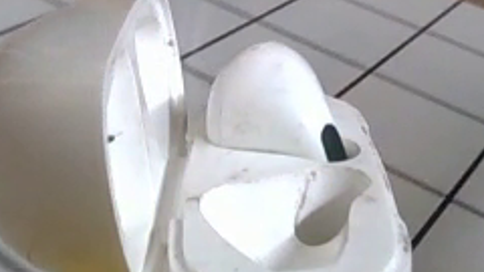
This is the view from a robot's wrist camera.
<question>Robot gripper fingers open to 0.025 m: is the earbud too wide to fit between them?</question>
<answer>No.</answer>
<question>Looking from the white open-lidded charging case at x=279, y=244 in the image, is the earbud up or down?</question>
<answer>Up.</answer>
